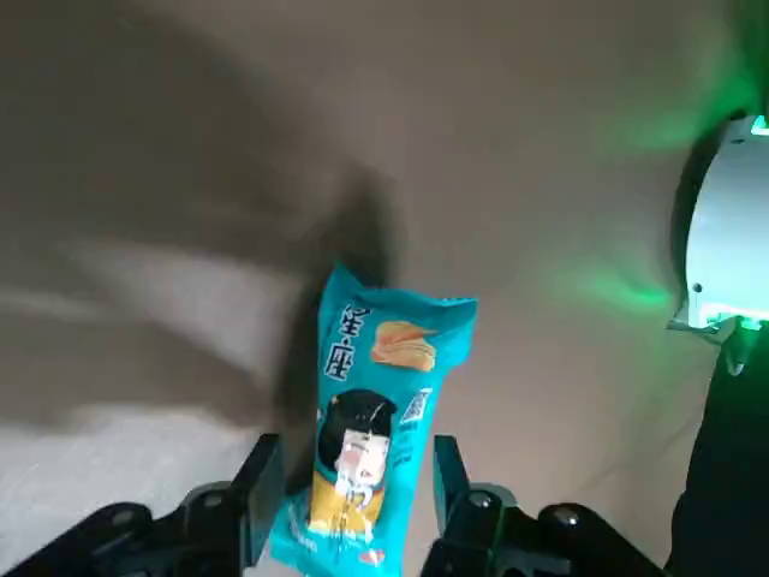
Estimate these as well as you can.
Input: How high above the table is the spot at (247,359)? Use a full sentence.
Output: Relative to the table, the height of the spot at (247,359) is 0.0 inches.
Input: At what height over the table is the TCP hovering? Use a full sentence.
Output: The fingertips are 1.4 inches off the table.
